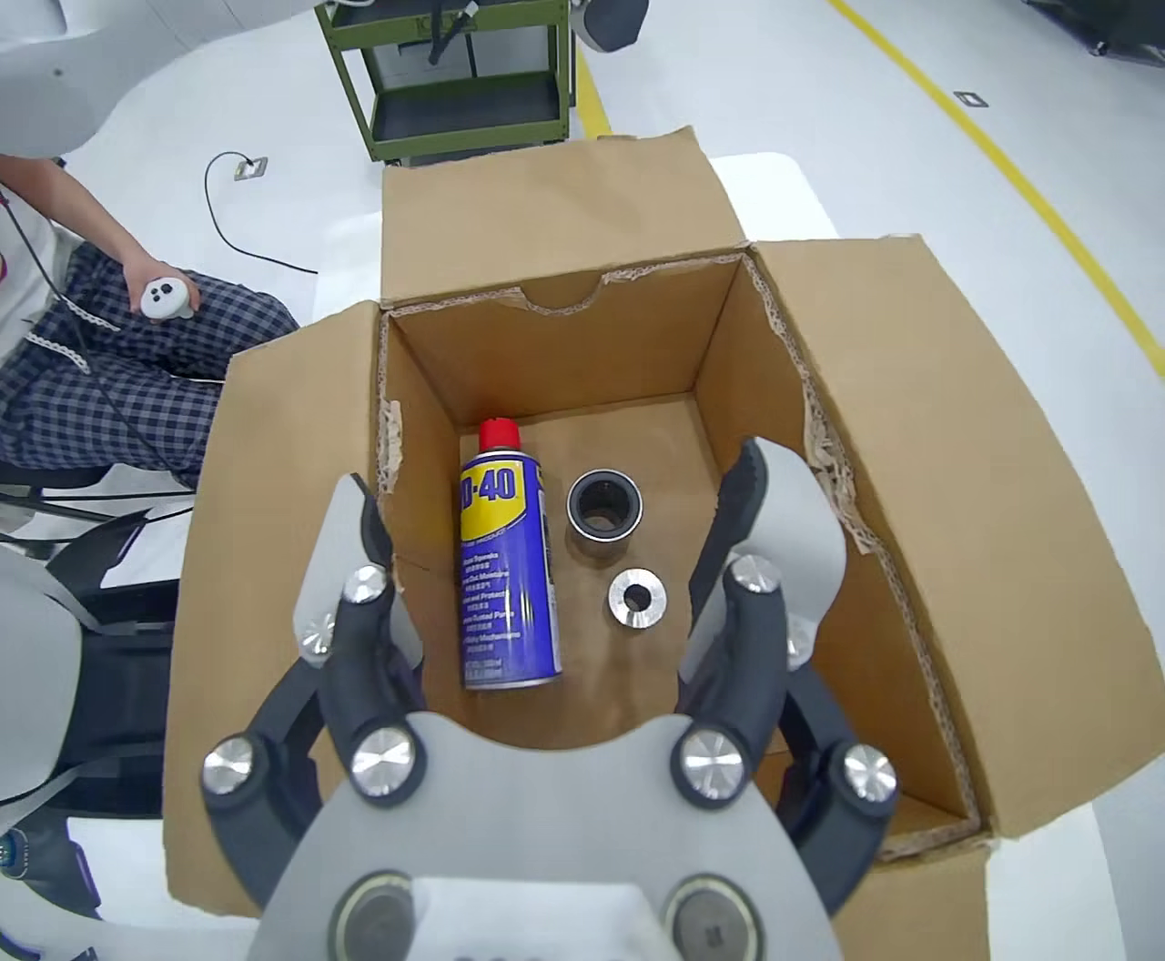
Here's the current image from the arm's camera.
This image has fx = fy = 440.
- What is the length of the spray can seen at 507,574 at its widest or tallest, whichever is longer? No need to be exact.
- 190 millimeters
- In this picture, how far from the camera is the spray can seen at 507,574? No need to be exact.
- 282 millimeters
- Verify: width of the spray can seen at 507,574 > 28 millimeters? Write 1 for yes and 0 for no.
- 1
